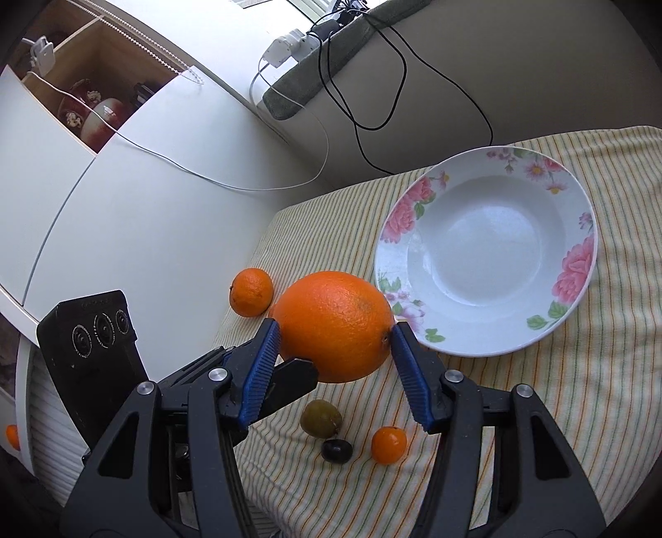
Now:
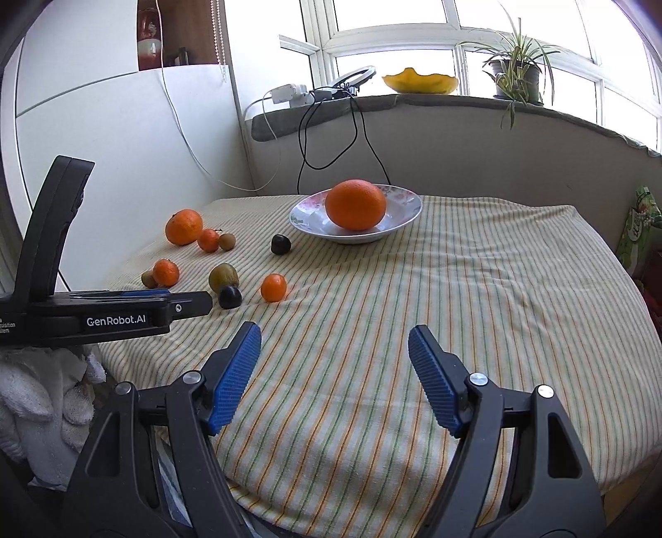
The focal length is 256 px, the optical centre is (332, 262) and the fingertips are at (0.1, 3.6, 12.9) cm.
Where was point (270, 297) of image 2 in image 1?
[386, 460]
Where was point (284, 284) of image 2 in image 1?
[402, 439]
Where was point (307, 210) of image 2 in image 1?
[398, 250]
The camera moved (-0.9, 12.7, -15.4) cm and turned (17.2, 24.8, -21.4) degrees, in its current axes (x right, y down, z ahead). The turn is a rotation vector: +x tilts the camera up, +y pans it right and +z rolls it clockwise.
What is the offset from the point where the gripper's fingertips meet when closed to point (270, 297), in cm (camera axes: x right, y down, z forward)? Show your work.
Same point in image 1: (386, 460)
Lens distortion: too large to triangulate
Estimated depth ≈ 23.0 cm
Right of the camera ≈ -5.8 cm
Down from the camera ≈ 3.3 cm
From the fingertips = (right, down, depth) - fingertips = (-5.8, 3.3, 23.0) - (0.1, 3.6, 12.9) = (-5.9, -0.3, 10.1) cm
If I closed now, would that point be between the fingertips? no
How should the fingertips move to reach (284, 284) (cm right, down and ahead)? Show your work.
Same point in image 1: (402, 439)
Lens distortion: too large to triangulate
Estimated depth ≈ 23.8 cm
Right of the camera = (x - centre x) * depth / focal length = (284 - 332) * 23.8 / 256 = -4.5 cm
Down from the camera = (y - centre y) * depth / focal length = (284 - 262) * 23.8 / 256 = 2.0 cm
From the fingertips = (right, down, depth) - fingertips = (-4.5, 2.0, 23.8) - (0.1, 3.6, 12.9) = (-4.6, -1.6, 10.9) cm
If I closed now, would that point be between the fingertips? no
